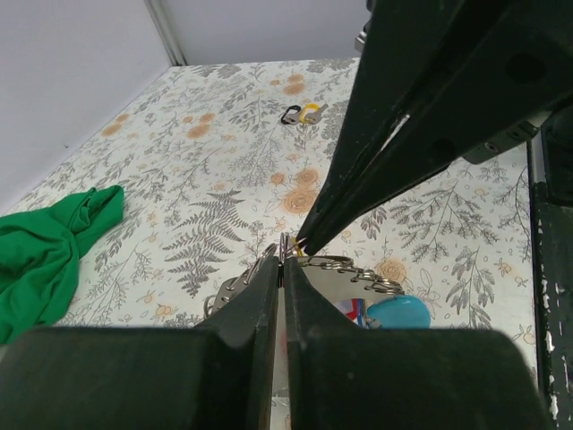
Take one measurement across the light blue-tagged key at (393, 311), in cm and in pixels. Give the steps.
True size ~ 3.1 cm
Opposite edges: (366, 311), (429, 311)
Size in pixels = 429 - 366 = 63 px
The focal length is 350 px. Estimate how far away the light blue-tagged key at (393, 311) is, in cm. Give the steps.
Distance from the camera = focal length * true size / size in pixels = 350 * 3.1 / 63 = 17.2 cm
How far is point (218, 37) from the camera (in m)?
0.774
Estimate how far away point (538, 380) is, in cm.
24.1
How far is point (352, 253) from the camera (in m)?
0.346
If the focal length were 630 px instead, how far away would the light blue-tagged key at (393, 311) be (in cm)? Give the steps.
Distance from the camera = focal length * true size / size in pixels = 630 * 3.1 / 63 = 31.0 cm
